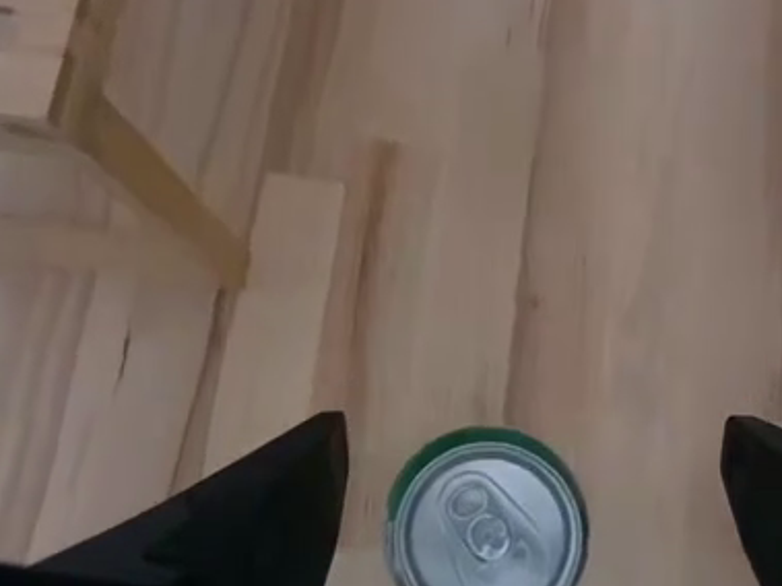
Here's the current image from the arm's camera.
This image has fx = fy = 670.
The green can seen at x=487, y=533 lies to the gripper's left.
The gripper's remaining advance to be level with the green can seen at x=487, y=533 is 0.06 m.
